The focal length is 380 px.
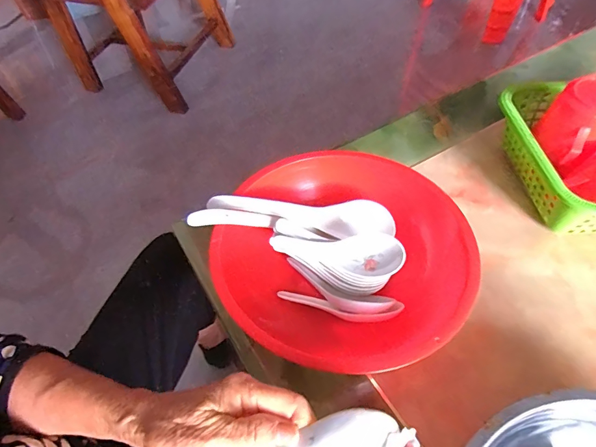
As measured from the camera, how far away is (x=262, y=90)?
60.26 inches

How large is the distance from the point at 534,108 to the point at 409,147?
16.7 centimetres

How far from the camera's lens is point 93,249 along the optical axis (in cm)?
158.3

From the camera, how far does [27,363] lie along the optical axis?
0.289 metres

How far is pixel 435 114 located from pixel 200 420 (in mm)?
545

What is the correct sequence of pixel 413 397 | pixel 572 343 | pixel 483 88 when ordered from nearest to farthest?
pixel 413 397
pixel 572 343
pixel 483 88

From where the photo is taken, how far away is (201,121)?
1.481m

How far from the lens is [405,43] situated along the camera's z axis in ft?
6.281

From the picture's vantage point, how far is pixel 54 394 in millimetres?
268

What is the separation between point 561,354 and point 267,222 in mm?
318

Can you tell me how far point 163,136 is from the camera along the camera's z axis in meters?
1.482

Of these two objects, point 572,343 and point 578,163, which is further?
point 578,163

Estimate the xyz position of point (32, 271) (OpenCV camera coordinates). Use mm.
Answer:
(-1106, 197, 1519)

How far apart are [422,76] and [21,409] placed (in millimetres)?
2008

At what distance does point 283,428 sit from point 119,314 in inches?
13.73

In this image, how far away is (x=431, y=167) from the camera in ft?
1.810

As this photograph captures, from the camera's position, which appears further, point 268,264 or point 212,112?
point 212,112

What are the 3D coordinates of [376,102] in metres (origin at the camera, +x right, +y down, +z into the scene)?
(0.298, -0.467, 1.501)

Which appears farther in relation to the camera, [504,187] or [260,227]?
[504,187]

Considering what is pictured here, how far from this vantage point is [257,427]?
0.756ft

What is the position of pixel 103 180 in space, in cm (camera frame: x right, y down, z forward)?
(-80.6, -18.0, 153.3)

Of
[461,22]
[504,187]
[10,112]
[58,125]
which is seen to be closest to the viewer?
[504,187]

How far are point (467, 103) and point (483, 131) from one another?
0.078 m
